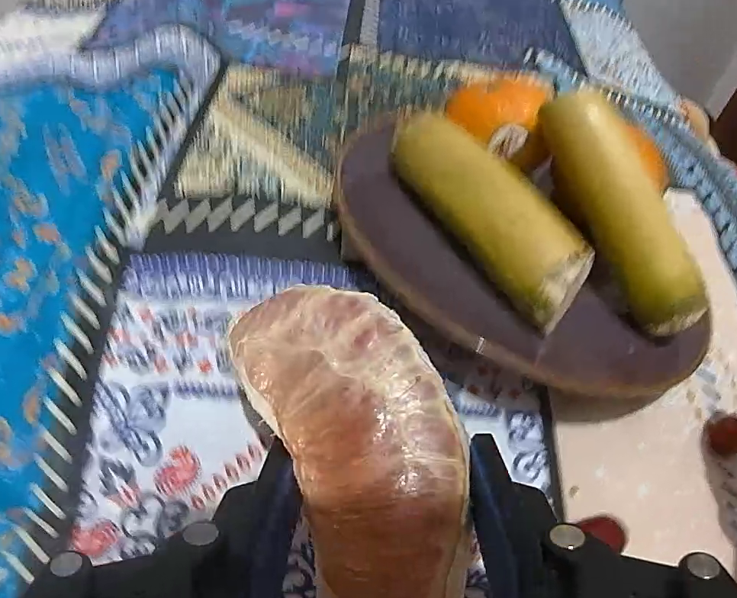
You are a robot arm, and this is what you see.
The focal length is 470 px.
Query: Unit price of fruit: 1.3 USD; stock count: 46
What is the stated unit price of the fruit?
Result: 1.3 USD
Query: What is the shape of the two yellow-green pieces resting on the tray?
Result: Long and cylindrical.
Query: So how far away from us is pixel (185, 335) in this picture in m?
Result: 0.16 m.
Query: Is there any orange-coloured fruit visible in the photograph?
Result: Yes, orange-coloured fruit is visible.
Query: Checking: how far is the large peeled pomelo segment @ (364, 484) from my camera right now in m?
Result: 0.10 m.
Query: How much further away from here is pixel (721, 262) than pixel (609, 499) in m?
Result: 0.09 m.
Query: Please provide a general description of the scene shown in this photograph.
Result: A gripper holds a peeled, pinkish citrus segment above a surface covered with colourful patterned fabric. Beyond it, a dark purple tray carries two yellow-green cylindrical pieces and orange fruit. Small dark red items are partly visible near the right side.
Query: How far does the plate @ (448, 278) lie from the point of view of this shot in m?
Result: 0.18 m.
